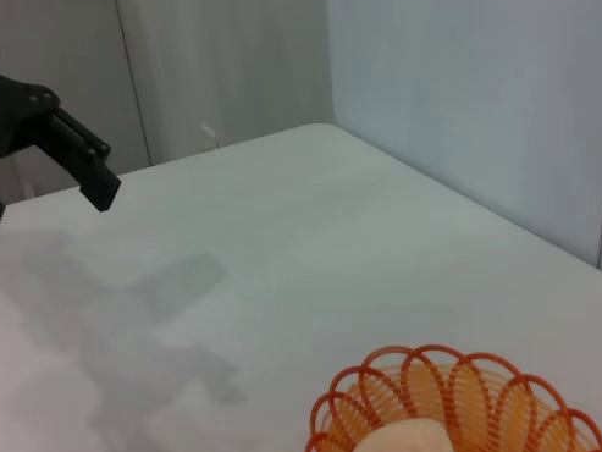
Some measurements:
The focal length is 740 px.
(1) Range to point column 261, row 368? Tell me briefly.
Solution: The camera is 52.4 centimeters from point column 261, row 368.
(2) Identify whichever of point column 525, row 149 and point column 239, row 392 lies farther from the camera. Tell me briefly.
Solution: The more distant is point column 525, row 149.
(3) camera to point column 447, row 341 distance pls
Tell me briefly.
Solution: 53.8 centimeters or so.
